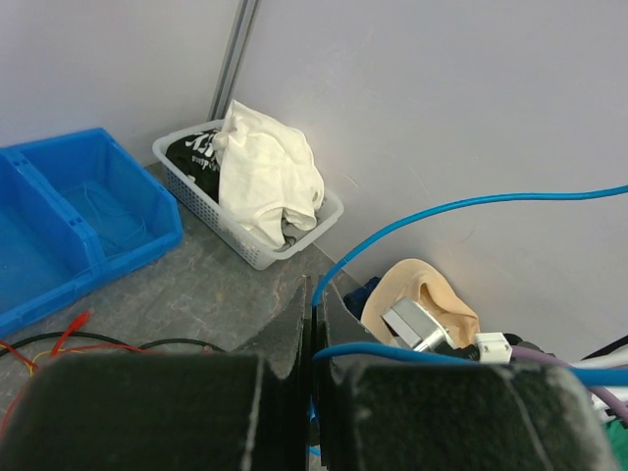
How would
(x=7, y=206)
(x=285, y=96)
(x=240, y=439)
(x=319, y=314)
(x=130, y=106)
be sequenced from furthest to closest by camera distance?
(x=285, y=96) > (x=130, y=106) > (x=7, y=206) > (x=319, y=314) > (x=240, y=439)

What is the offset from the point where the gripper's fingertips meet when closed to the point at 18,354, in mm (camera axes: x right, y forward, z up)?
(-396, 353, -137)

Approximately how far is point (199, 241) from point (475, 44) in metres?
0.59

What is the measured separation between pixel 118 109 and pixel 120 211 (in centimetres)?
18.6

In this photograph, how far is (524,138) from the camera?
0.61 meters

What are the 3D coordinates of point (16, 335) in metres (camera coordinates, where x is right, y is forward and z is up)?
(-0.414, 0.519, -0.134)

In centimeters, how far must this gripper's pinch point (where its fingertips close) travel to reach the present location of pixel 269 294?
60.9

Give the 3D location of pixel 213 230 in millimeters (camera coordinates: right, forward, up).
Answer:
(-216, 782, 14)

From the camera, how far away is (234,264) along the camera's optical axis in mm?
755

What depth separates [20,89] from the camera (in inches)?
21.15

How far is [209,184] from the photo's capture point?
73.6 centimetres

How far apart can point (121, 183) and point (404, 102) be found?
0.54m

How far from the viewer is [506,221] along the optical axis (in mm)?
684

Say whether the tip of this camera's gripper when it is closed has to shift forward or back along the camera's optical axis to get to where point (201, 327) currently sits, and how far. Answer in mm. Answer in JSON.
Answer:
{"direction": "forward", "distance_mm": 494}

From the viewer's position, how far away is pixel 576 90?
1.818 feet

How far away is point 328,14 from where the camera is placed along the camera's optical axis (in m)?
0.69

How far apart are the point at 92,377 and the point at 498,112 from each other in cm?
69.7

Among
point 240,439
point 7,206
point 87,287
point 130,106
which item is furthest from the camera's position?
point 130,106

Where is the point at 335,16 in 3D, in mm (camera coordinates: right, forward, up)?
(28, 688, 398)

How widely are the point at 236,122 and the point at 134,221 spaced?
26.7cm

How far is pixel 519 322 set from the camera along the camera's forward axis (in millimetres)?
753

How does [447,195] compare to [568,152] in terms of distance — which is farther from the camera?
[447,195]

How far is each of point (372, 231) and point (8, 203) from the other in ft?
2.17

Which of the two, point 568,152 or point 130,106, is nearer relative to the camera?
point 568,152

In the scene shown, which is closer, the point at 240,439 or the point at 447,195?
the point at 240,439

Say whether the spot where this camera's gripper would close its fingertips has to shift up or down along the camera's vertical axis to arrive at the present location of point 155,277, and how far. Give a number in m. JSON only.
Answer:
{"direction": "down", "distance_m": 0.051}

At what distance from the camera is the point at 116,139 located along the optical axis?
2.431 feet
